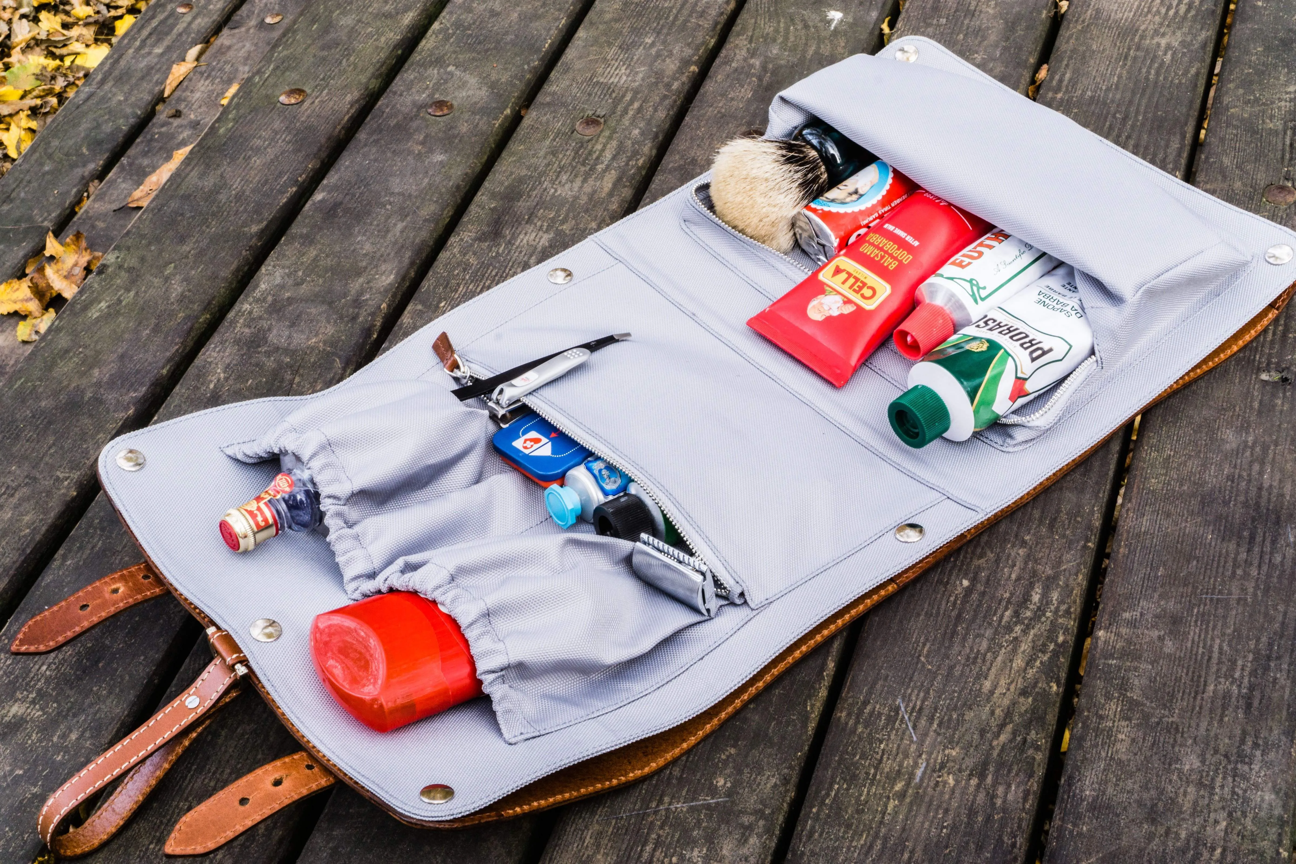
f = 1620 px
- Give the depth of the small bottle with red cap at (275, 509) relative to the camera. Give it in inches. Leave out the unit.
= 27.6
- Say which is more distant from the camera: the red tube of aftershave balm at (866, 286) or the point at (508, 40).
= point at (508, 40)
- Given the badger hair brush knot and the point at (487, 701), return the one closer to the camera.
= point at (487, 701)
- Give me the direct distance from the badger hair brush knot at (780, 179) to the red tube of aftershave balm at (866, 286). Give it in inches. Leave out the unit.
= 2.9
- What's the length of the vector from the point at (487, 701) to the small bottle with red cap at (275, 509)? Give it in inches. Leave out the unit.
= 5.0
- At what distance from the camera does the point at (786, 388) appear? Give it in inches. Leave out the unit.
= 30.2
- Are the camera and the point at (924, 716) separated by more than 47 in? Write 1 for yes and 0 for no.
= 0
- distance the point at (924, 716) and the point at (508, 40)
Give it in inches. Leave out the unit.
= 19.9
